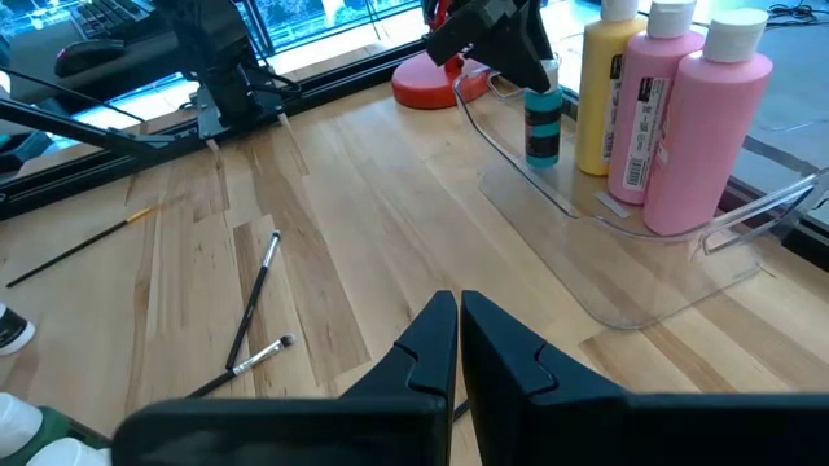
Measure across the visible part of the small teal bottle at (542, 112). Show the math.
Actual size: about 3.3 cm
Endpoints: (525, 112), (561, 112)
Apparent size = 561 - 525 = 36 px
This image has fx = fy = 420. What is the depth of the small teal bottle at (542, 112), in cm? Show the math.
Distance from the camera = focal length * actual size / apparent size = 420 * 3.3 / 36 = 38.5 cm
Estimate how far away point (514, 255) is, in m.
0.362
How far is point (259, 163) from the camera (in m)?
0.550
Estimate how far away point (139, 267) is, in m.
0.438
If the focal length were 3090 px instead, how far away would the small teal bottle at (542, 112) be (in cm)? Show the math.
Distance from the camera = focal length * actual size / apparent size = 3090 * 3.3 / 36 = 283.2 cm
